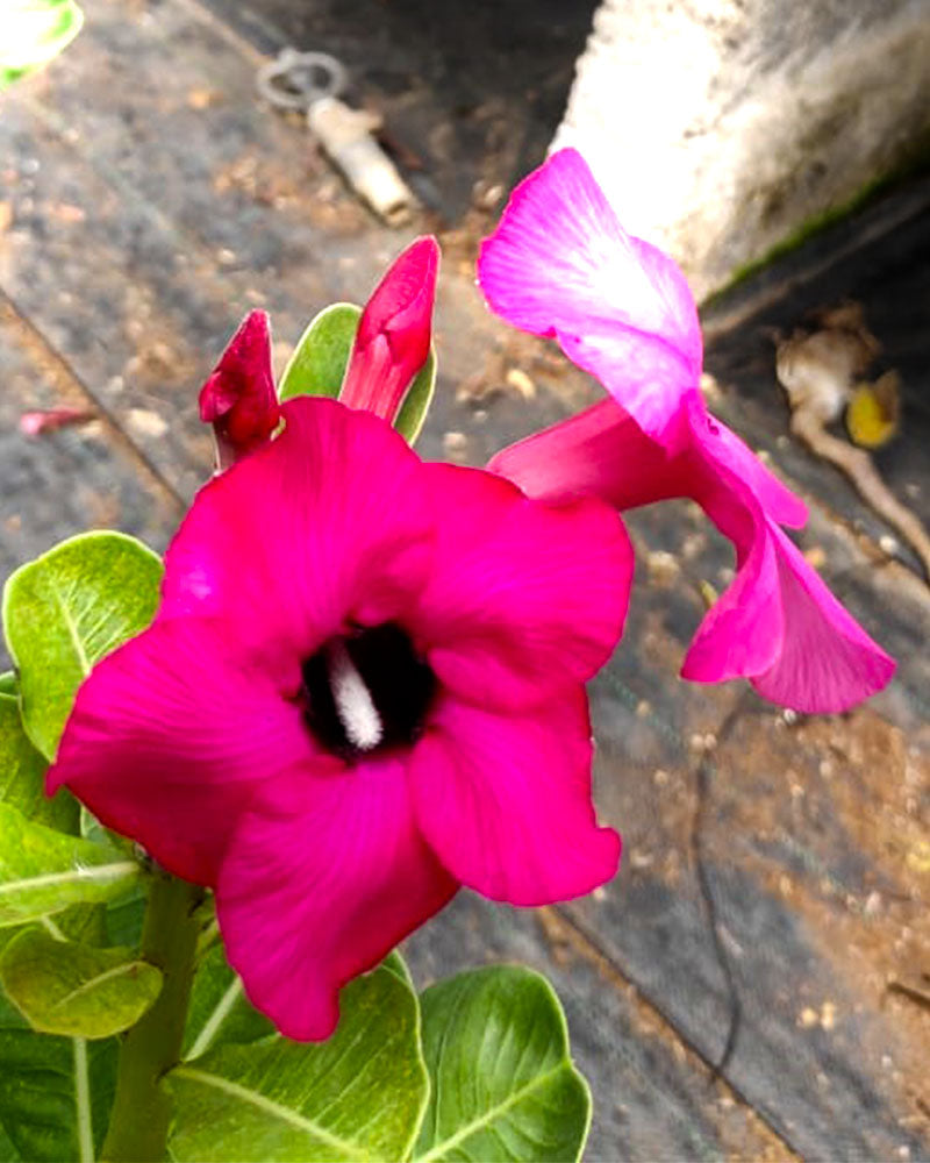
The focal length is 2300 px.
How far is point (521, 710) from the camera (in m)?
0.239
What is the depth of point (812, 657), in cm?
26.1
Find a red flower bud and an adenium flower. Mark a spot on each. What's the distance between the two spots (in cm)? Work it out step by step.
Red flower bud: pixel (393, 332), depth ≈ 25.6 cm
Adenium flower: pixel (358, 700), depth ≈ 24.1 cm
Offset across the image ≈ 4.0 cm
Depth offset = 25.6 − 24.1 = 1.5 cm
Total distance = √(offset across the image² + depth offset²) = √(4.0² + 1.5²) = 4.3 cm
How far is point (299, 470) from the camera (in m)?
0.229
